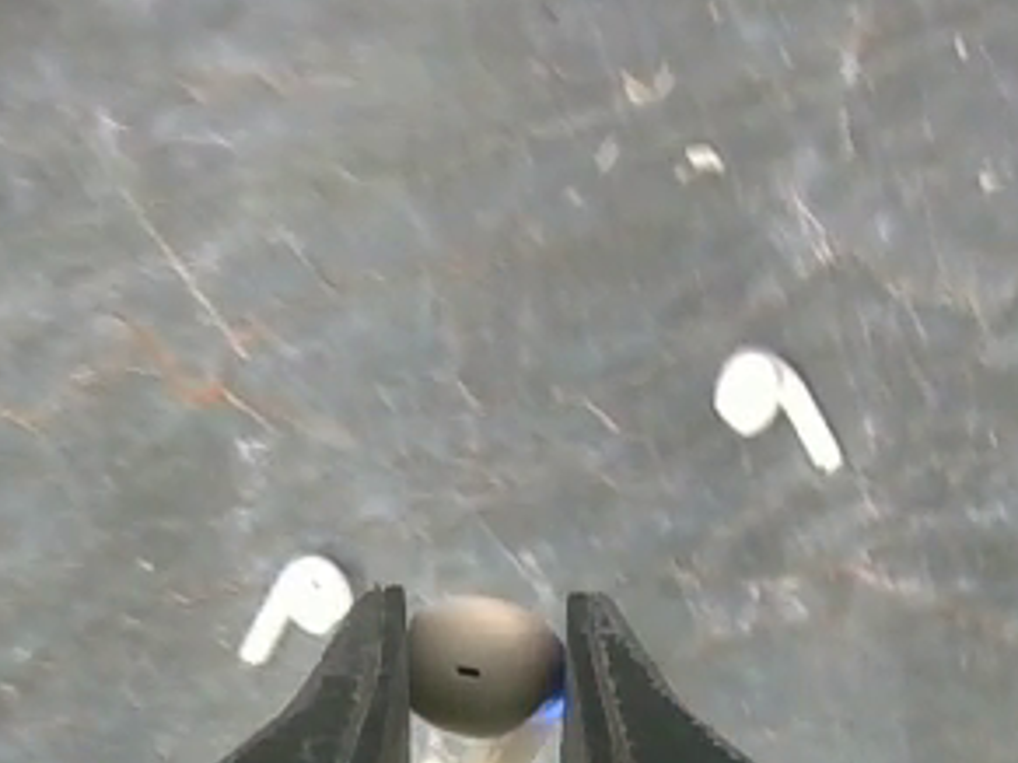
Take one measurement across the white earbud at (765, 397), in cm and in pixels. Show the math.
True size ≈ 2.6 cm
Edges: (718, 377), (827, 425)
Size in the image = √((827 − 718)² + (425 − 377)²) = 119 px
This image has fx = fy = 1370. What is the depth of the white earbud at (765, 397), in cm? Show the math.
Depth = focal length × true size ÷ size in the image = 1370 × 2.6 ÷ 119 = 29.9 cm
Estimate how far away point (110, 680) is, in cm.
33.4
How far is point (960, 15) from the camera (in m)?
0.31
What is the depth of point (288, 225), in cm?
34.7
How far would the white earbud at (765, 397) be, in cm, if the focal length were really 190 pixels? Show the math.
Depth = focal length × true size ÷ size in the image = 190 × 2.6 ÷ 119 = 4.2 cm
